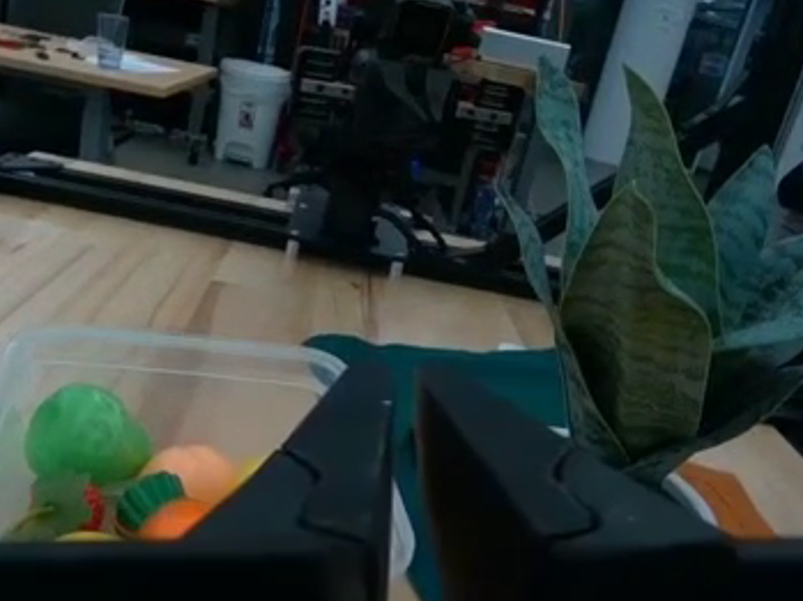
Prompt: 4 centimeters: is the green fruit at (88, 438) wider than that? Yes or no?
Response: Yes.

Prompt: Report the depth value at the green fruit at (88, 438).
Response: About 13.3 inches.

